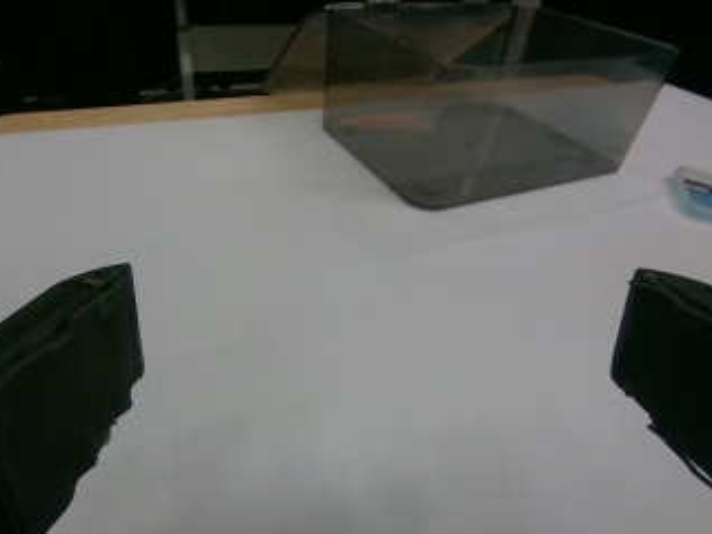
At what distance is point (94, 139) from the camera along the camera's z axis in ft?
1.22

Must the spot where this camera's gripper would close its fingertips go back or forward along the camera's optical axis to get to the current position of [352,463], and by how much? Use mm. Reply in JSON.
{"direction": "forward", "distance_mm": 73}

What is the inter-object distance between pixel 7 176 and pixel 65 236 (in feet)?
0.30

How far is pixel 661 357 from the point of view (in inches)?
3.18

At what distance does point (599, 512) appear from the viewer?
0.603 ft

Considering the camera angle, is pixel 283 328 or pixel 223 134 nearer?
pixel 283 328

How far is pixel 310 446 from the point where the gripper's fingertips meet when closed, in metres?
0.10

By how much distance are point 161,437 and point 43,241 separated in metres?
0.16

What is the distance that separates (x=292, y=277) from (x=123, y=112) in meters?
0.31

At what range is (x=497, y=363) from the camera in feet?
0.78

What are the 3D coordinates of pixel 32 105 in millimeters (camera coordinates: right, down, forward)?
(-1140, -568, 1632)

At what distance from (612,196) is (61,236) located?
1.305ft

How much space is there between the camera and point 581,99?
0.35m

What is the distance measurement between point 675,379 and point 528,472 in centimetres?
13.2

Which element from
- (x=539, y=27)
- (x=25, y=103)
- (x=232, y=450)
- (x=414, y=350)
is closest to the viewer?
(x=232, y=450)

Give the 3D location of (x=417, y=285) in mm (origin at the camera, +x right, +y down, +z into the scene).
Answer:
(34, 11, 277)

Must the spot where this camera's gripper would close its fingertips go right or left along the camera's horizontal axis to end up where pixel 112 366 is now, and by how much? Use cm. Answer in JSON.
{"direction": "left", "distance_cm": 4.3}

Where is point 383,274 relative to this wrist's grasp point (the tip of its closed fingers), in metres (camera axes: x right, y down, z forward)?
(0.012, -0.003, 0.167)

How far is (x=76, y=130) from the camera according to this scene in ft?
1.25

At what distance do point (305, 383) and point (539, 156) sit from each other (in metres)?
0.25

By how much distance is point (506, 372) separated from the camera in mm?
233

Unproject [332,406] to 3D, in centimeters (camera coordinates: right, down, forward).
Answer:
(-1.0, 6.0, 20.7)

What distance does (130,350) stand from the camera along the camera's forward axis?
8.1 centimetres

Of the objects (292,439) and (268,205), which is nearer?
(292,439)

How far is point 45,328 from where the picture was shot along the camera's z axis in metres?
0.07

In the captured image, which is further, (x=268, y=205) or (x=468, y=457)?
(x=268, y=205)

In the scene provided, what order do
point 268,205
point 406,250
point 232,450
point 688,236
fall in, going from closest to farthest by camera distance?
point 232,450, point 406,250, point 268,205, point 688,236
